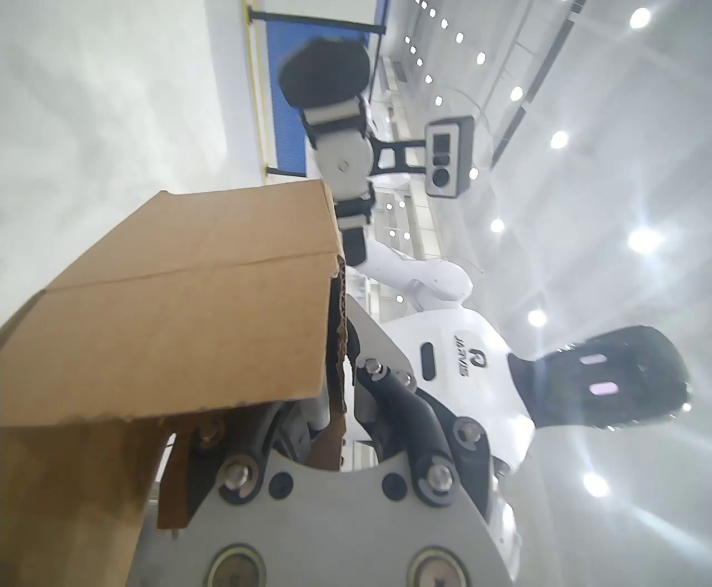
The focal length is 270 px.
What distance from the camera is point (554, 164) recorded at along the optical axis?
3.70 meters

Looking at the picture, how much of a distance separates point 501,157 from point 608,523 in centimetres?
538.3

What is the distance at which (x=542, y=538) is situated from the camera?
3.17 m

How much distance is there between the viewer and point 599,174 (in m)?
3.17

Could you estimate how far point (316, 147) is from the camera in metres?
0.22

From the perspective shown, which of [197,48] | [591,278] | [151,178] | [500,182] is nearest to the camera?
[151,178]

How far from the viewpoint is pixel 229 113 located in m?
2.05

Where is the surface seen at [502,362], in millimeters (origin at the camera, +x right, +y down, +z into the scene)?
(279, 110, 450)

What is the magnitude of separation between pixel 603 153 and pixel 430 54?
474.7 centimetres

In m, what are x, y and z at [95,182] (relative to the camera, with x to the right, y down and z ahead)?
(-0.258, -0.122, 0.263)

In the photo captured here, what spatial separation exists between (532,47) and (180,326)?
6076mm

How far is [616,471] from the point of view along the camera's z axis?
8.418ft

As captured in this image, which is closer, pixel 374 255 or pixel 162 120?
pixel 162 120

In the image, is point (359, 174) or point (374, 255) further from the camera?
point (374, 255)

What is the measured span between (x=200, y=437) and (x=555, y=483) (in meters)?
4.74

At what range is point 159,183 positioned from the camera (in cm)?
37.9

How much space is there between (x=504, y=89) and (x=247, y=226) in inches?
244.91

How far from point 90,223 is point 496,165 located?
5857 millimetres

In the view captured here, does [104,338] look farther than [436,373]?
No

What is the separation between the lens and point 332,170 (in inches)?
9.17

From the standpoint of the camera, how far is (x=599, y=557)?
2544 mm

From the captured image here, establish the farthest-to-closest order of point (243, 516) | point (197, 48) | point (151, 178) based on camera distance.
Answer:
point (197, 48) → point (151, 178) → point (243, 516)

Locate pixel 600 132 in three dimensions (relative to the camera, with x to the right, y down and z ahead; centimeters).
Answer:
(331.7, -212.5, 308.7)
